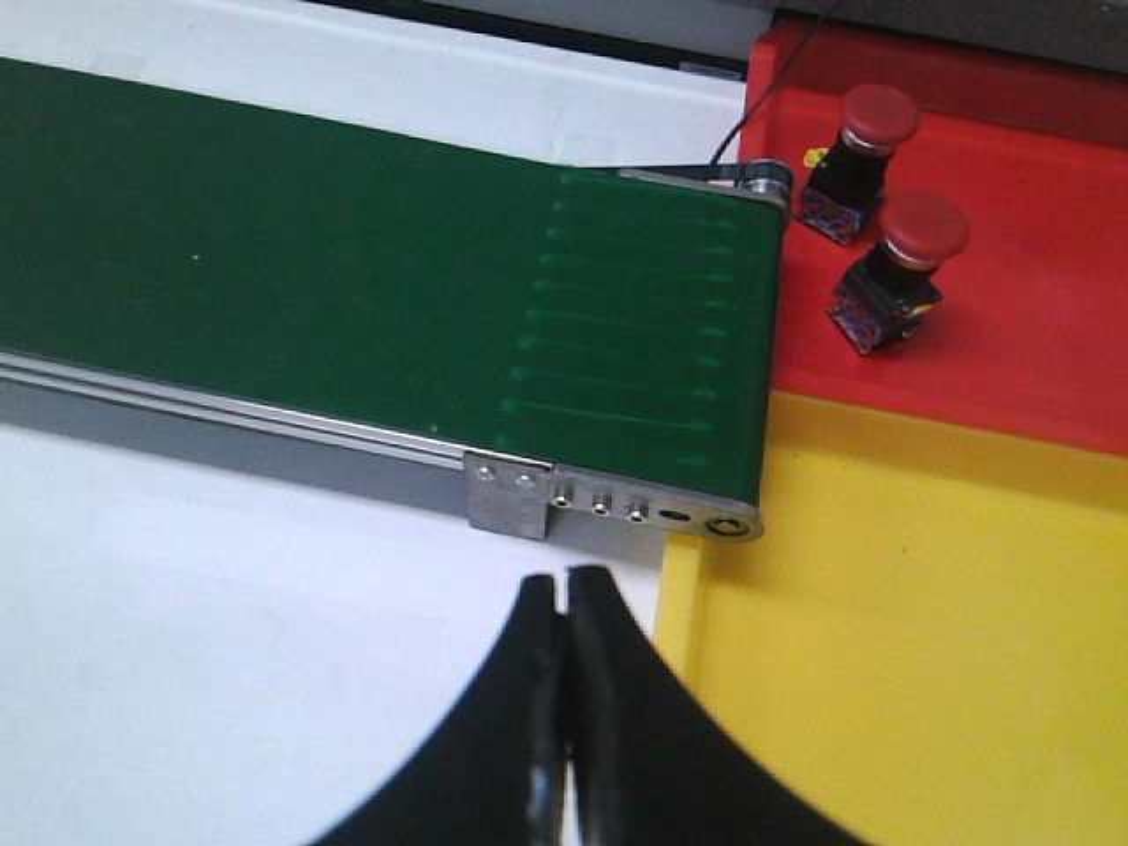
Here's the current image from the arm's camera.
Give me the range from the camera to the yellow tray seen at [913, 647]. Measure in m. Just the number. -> 0.360
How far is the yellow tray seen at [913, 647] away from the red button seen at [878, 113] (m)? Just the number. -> 0.243
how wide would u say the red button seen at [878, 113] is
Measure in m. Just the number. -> 0.035
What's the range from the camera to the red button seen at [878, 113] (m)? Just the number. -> 0.412
